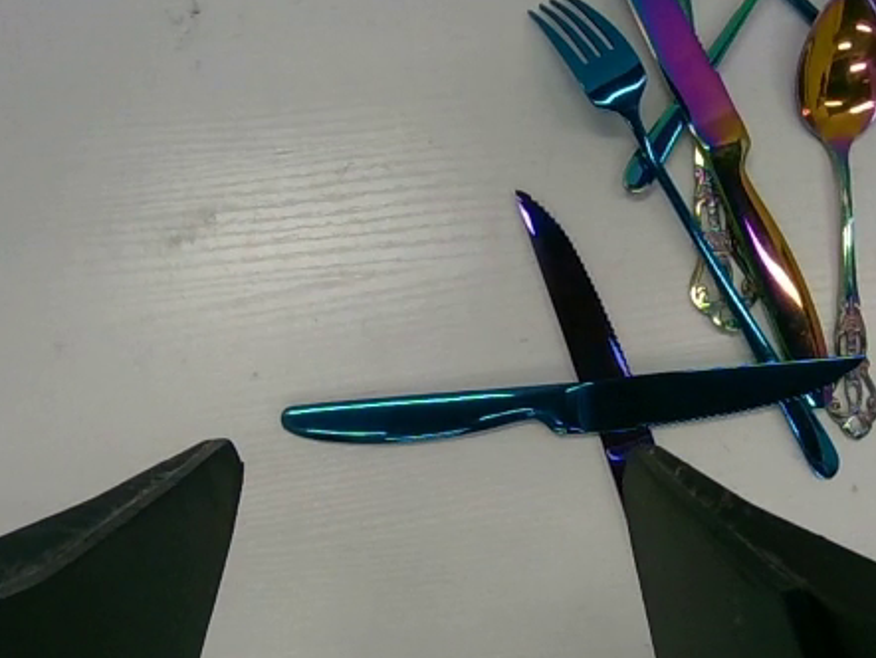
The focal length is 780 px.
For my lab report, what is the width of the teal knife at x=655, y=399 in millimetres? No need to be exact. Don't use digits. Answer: Eighteen millimetres.
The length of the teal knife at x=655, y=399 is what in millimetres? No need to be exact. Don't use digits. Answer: Two hundred millimetres.
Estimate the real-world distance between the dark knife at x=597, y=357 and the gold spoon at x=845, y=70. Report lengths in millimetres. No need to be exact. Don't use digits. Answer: One hundred thirty-nine millimetres.
